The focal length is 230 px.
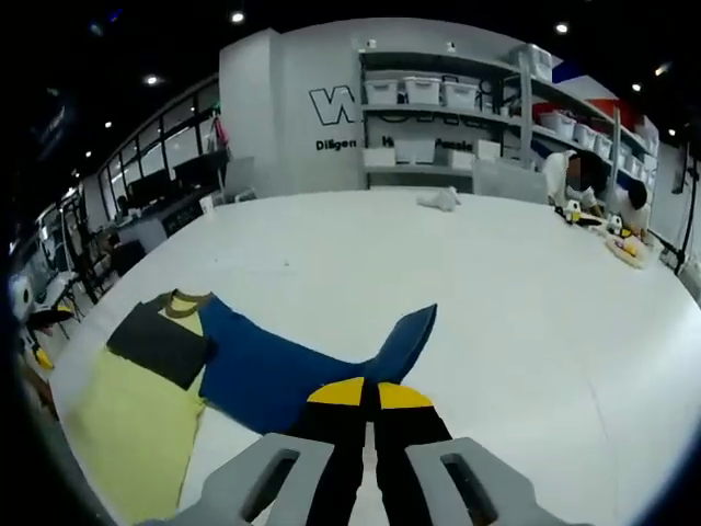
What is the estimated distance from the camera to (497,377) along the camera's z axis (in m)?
0.22

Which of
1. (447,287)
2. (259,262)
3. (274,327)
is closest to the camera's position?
(274,327)

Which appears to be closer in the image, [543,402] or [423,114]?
[543,402]

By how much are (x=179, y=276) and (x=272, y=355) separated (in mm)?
409

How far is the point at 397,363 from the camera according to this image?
126mm

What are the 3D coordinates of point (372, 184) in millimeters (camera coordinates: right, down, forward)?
(101, -958, 2360)

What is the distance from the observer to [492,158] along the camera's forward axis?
66.77 inches

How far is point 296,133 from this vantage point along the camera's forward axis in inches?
86.23

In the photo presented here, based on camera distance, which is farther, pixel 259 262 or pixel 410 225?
pixel 410 225

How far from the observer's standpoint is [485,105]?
5.963 ft

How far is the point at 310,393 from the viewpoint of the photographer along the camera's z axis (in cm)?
22.5

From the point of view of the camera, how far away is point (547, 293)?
1.089 feet

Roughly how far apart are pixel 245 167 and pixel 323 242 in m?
2.06

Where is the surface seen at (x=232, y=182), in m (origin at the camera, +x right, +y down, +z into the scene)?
(-1.397, -0.979, 2.057)

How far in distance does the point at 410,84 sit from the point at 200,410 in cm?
211.3

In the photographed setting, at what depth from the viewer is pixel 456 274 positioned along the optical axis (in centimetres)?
40.2

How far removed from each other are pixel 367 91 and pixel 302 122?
0.96 m
